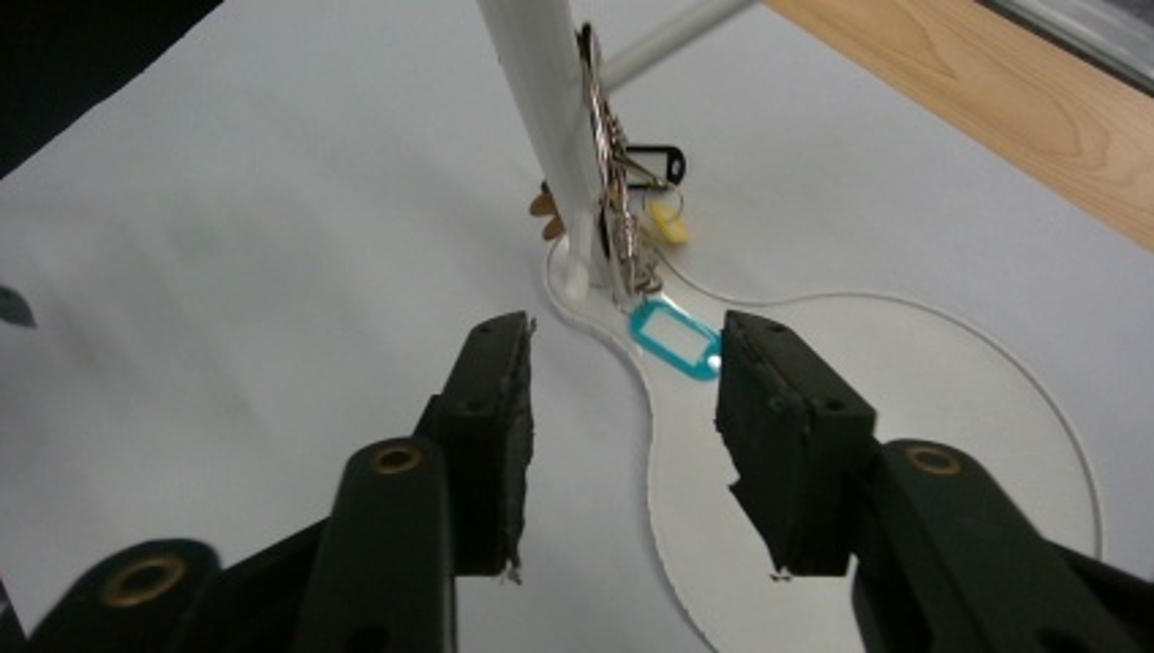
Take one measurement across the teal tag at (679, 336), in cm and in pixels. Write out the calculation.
True size ~ 2.5 cm
Endpoints: (662, 361), (693, 317)
Apparent size = sqrt((693 - 662)**2 + (361 - 317)**2) = 54 px
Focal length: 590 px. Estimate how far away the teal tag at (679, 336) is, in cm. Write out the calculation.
Distance from the camera = focal length * true size / apparent size = 590 * 2.5 / 54 = 27.3 cm
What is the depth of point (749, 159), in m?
0.299
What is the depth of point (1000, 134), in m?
0.303
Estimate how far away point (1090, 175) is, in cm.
28.9
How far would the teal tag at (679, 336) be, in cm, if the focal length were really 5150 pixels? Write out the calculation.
Distance from the camera = focal length * true size / apparent size = 5150 * 2.5 / 54 = 238.4 cm
